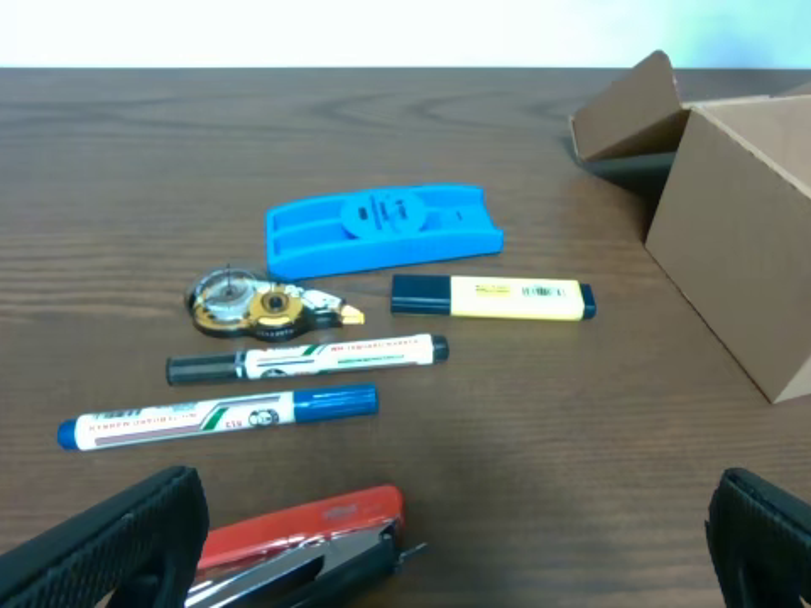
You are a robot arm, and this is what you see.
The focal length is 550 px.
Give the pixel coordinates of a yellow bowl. I don't see the yellow bowl anywhere in the frame.
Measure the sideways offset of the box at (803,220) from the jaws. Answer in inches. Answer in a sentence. The arm's lateral step to align the jaws with the box at (803,220) is 6.1 inches to the right.
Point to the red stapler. (301,524)
